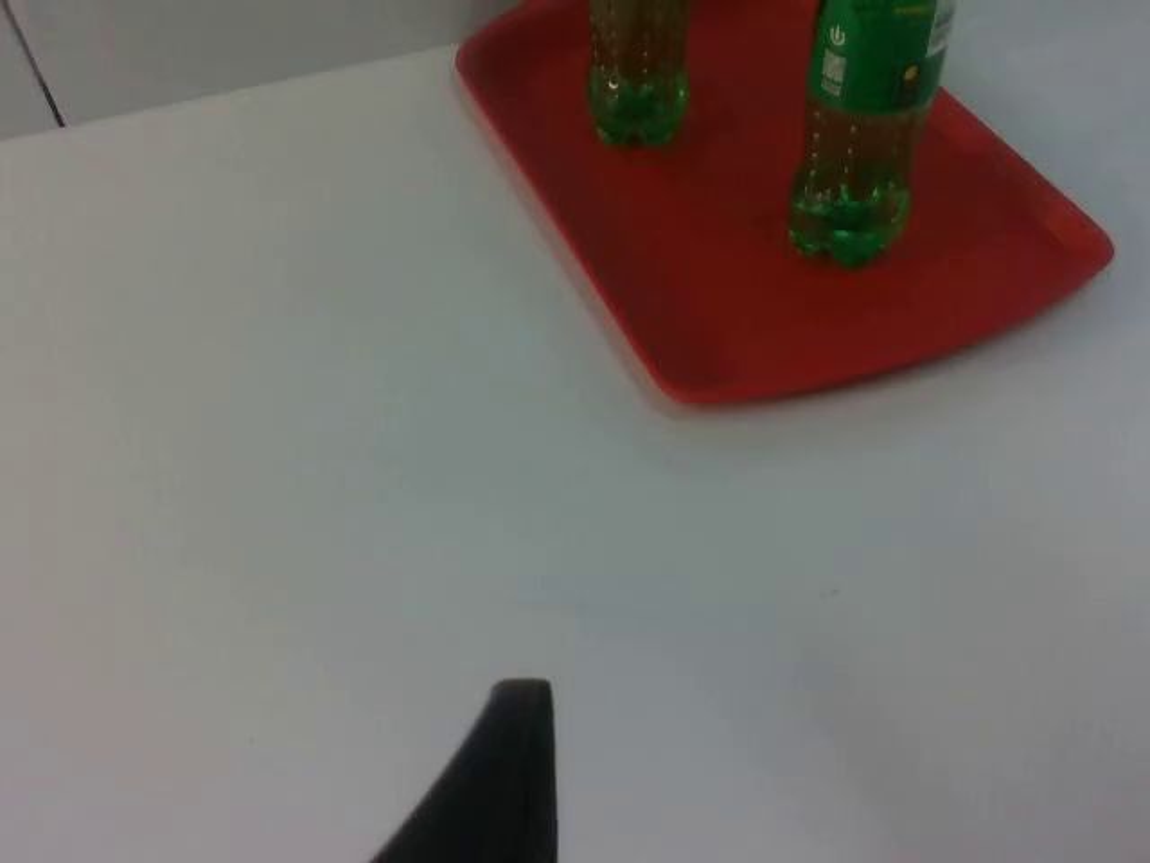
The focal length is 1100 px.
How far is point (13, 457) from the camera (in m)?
0.510
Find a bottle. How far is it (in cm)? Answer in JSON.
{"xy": [881, 49], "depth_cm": 48.1}
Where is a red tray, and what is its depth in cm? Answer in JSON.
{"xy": [676, 229], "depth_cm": 60.0}
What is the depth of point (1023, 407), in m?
0.512
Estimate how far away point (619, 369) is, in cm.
53.5
